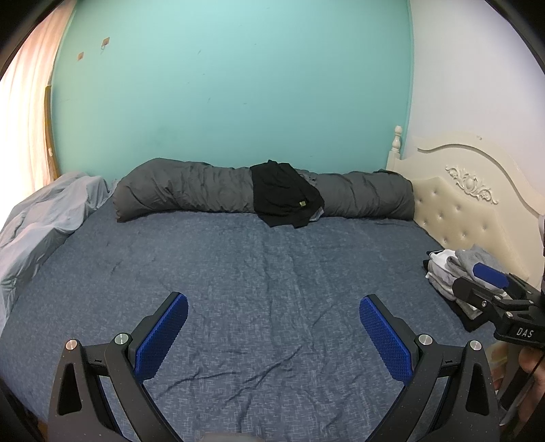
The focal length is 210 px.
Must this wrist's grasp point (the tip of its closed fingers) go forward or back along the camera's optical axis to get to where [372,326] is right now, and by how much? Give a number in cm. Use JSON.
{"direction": "back", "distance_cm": 4.2}

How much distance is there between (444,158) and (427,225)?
414 mm

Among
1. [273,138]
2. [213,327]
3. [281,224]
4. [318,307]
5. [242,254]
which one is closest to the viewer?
[213,327]

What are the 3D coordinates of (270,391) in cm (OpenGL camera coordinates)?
(-0.8, -36.4, -37.1)

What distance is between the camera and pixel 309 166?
52.95 inches

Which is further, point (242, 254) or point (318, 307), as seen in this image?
point (242, 254)

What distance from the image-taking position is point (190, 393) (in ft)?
1.096

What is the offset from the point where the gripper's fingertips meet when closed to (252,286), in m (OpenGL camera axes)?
(-0.067, -0.145, -0.526)

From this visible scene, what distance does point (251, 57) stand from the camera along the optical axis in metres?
0.943

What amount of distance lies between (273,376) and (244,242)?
1.819 feet

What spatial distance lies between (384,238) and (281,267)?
23.30 inches

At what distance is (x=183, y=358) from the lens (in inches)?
16.08

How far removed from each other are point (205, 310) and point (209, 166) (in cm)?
85.7

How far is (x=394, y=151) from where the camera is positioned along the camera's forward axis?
1256mm

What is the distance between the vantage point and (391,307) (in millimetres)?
597

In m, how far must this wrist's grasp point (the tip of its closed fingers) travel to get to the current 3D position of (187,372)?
0.442

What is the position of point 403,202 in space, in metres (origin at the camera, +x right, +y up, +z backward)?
(0.755, 0.167, -1.045)

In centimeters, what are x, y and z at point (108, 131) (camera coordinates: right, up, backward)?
(-118.1, 70.9, -101.6)

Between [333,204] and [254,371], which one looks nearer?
[254,371]

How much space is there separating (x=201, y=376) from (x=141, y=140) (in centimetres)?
139.9

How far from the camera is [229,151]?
48.87 inches

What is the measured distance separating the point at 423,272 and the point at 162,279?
1.049 m

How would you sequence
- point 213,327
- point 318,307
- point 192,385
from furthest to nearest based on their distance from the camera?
point 318,307 → point 213,327 → point 192,385

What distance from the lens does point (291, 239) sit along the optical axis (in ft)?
3.009

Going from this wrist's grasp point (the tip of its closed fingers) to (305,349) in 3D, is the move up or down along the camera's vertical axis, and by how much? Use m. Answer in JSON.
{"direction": "down", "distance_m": 0.274}

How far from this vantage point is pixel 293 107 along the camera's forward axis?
1138 mm
